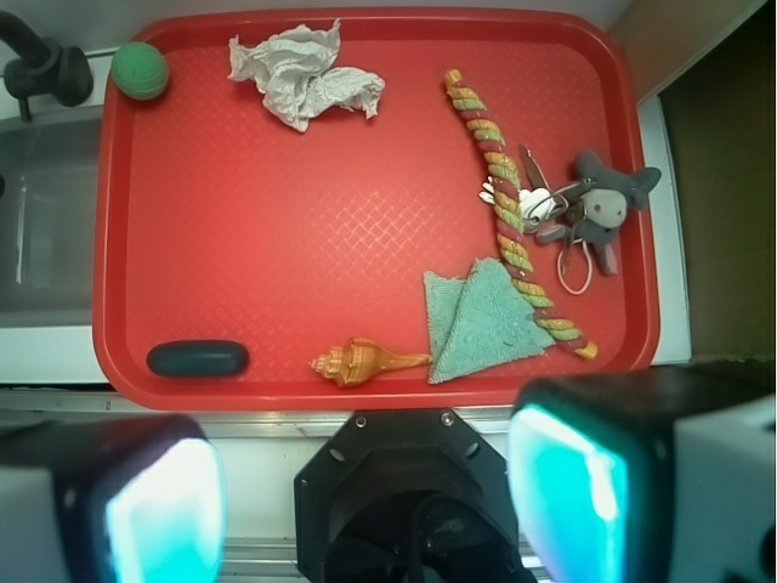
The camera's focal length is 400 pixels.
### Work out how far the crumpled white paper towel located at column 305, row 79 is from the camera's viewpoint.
About 27.7 cm.

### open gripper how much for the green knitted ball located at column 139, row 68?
Looks like 4.3 cm.

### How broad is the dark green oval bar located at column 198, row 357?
Best guess: 2.4 cm.

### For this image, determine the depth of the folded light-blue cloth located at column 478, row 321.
The depth is 26.8 cm.

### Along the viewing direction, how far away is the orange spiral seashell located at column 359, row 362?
Depth: 25.4 cm.

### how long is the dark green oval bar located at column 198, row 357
Looks like 6.6 cm.

